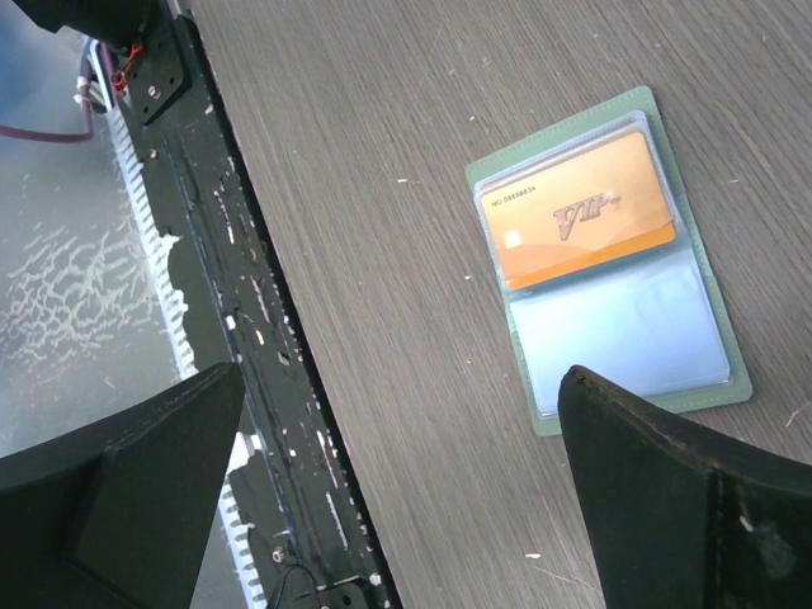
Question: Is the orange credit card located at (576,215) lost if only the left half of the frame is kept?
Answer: yes

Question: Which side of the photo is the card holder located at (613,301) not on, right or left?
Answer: left

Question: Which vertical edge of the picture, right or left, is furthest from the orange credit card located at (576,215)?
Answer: left

